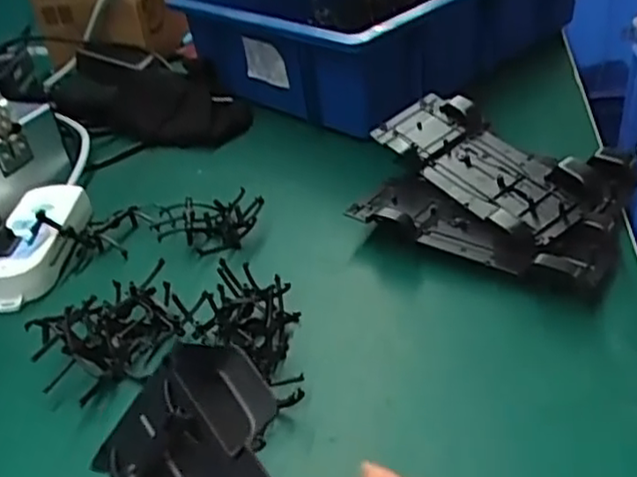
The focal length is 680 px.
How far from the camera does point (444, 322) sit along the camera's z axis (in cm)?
45.7

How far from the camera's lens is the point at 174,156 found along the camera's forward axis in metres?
0.720

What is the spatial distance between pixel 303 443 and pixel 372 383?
0.055 metres

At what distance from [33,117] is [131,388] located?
318mm

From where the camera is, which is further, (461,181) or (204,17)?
(204,17)

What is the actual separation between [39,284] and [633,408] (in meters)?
0.431

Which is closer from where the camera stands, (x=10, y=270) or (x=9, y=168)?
(x=10, y=270)

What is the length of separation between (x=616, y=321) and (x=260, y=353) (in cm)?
23.2

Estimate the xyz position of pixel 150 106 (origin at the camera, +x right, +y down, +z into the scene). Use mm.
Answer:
(-179, -140, 731)

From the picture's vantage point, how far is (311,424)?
399mm

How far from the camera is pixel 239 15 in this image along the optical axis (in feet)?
2.351

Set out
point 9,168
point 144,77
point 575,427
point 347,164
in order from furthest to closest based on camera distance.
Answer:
point 144,77 → point 347,164 → point 9,168 → point 575,427

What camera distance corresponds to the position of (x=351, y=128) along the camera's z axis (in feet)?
2.265

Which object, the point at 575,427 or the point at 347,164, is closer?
the point at 575,427

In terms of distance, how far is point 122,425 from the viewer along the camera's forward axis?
25.6 cm

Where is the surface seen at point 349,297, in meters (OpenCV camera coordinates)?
(0.022, 0.043, 0.488)

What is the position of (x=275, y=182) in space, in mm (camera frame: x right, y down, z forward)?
(-43, -57, 689)

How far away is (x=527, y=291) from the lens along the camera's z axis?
451 millimetres

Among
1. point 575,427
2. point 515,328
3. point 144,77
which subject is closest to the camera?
point 575,427

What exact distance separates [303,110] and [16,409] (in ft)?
1.375

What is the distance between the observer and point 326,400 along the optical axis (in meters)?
0.407

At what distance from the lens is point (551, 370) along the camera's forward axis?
411 millimetres

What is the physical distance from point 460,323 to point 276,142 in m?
0.349
